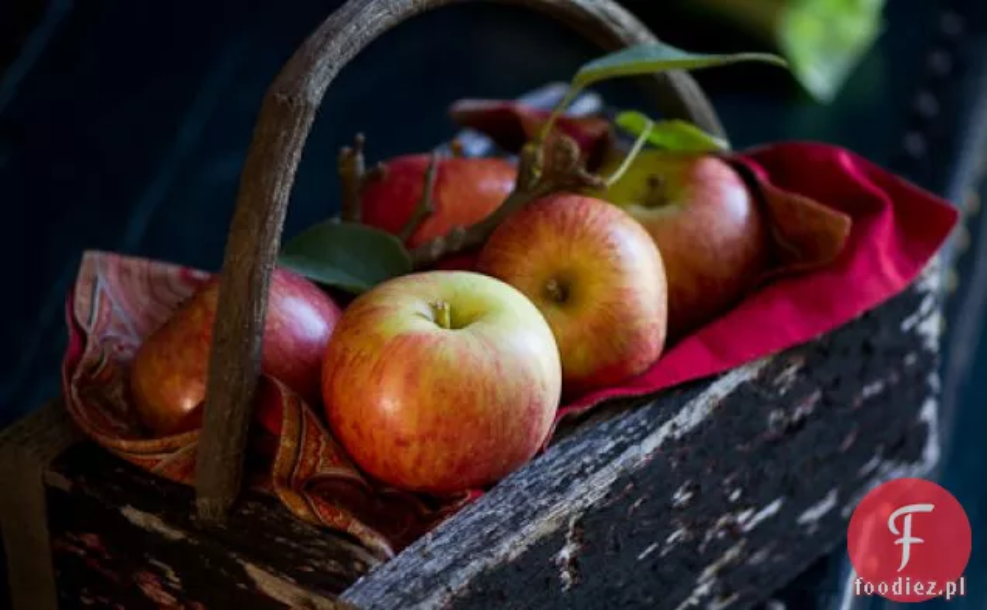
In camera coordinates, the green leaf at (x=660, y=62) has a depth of 763mm.
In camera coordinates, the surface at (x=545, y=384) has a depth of 688mm.
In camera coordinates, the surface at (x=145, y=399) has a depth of 714mm.
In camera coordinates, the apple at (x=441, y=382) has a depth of 670mm.
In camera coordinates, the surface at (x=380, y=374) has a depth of 674mm.
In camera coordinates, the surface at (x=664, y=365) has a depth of 746mm.
